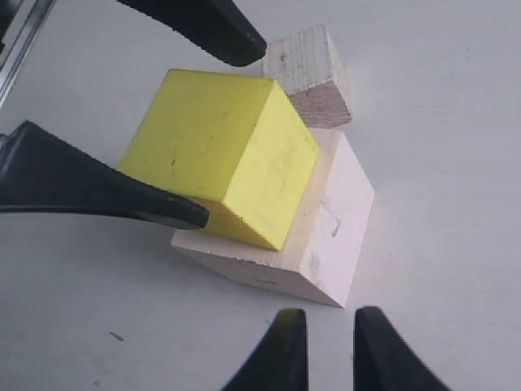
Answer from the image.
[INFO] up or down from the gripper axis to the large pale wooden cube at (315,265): down
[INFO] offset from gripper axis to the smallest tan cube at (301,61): 0.014 m to the left, then 0.047 m up
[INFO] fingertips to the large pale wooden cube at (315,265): 0.141 m
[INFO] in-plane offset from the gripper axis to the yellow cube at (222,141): 0.043 m to the left, then 0.025 m up
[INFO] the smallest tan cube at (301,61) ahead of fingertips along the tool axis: 0.250 m
